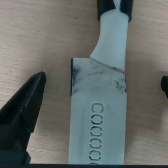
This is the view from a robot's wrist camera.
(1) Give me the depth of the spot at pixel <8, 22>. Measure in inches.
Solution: About 5.7 inches
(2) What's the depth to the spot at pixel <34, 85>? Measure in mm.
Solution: About 106 millimetres
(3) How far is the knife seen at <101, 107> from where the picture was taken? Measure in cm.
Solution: About 11.1 centimetres
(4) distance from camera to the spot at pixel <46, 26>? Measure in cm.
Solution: About 14.3 centimetres
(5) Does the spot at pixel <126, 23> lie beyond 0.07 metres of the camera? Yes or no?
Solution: Yes
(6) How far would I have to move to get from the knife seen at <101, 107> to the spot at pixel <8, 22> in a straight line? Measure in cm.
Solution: About 11.6 centimetres
